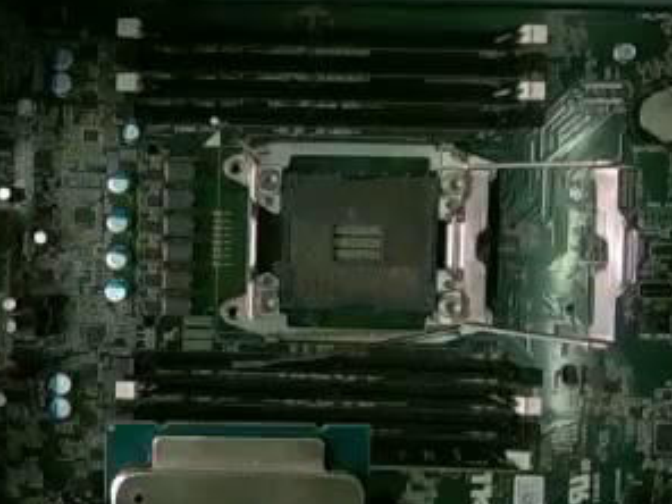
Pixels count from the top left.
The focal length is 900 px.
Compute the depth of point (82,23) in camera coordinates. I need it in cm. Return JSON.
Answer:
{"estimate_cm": 33.1}
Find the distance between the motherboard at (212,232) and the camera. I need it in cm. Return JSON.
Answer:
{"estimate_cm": 34.3}
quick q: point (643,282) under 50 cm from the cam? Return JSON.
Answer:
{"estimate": true}
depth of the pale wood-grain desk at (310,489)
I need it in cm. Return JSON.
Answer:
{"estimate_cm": null}
